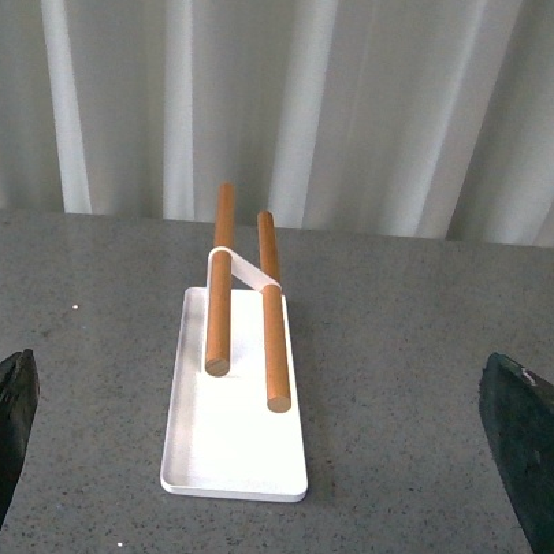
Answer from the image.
The white tray at x=229, y=449 is located 0.340 m from the end effector's fingertips.
